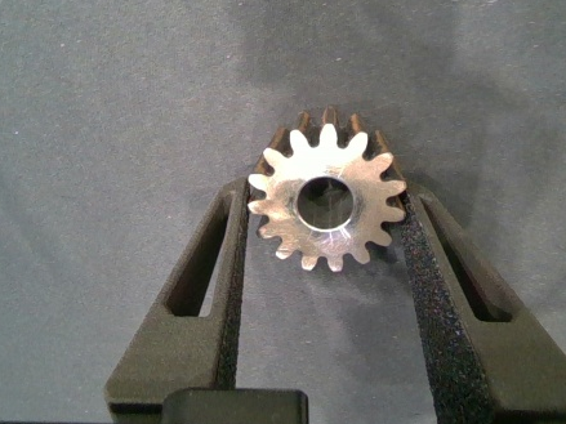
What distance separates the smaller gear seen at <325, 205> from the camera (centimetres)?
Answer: about 12.1 centimetres
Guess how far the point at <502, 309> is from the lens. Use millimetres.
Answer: about 81 millimetres
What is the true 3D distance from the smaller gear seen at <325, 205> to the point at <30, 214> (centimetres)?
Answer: about 11.1 centimetres
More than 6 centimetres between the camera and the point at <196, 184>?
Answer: yes
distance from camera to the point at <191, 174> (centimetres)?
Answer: about 14.2 centimetres
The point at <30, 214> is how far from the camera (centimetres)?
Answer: about 15.5 centimetres
